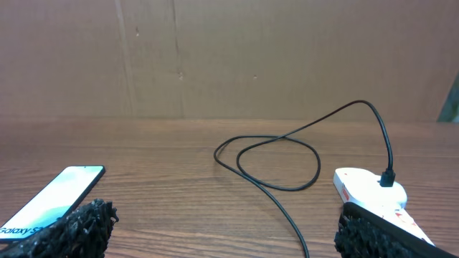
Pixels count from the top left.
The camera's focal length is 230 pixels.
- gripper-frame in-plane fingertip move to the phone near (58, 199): left by 26cm / down by 18cm
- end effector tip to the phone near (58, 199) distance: 37cm
